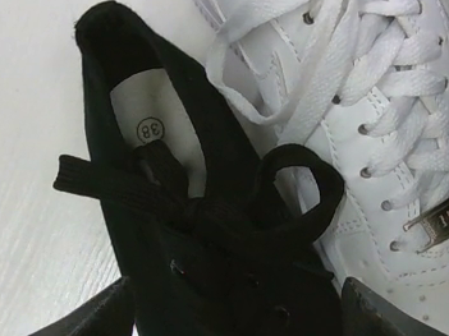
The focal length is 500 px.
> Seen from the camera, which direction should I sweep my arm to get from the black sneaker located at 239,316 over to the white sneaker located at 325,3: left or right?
right
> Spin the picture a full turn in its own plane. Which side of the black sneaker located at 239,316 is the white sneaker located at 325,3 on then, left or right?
right
